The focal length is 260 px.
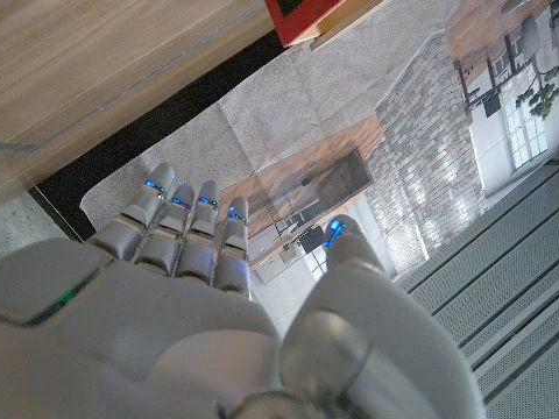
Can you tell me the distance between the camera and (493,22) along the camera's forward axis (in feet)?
2.898

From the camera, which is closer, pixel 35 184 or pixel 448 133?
pixel 35 184

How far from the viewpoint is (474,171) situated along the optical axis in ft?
3.205

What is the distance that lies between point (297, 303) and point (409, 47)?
0.760 metres

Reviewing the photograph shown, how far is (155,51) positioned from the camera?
334 millimetres

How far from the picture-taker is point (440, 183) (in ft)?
3.083

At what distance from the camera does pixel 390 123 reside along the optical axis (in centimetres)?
82.7

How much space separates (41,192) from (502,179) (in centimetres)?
142.4

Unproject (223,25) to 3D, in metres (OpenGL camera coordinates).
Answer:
(-0.095, 0.279, -0.419)

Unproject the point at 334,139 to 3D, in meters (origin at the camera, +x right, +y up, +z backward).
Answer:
(0.150, 0.184, -0.771)

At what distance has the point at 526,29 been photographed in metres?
0.931

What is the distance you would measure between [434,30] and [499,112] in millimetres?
345

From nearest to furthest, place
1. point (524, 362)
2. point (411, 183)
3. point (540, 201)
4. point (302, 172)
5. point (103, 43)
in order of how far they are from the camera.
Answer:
point (103, 43)
point (302, 172)
point (411, 183)
point (524, 362)
point (540, 201)

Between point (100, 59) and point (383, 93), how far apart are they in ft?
2.433

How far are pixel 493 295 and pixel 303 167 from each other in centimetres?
140.7

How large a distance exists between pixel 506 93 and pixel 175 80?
102.3cm

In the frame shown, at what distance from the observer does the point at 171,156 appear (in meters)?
0.615

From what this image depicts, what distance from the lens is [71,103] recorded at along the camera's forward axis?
0.301 m

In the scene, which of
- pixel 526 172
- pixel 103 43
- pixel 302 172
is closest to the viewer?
pixel 103 43

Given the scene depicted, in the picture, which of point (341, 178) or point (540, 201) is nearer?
point (341, 178)

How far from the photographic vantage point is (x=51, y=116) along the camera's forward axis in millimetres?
299

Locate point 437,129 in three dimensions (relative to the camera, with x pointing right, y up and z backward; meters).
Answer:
(0.477, 0.227, -0.890)

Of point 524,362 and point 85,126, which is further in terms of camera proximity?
point 524,362
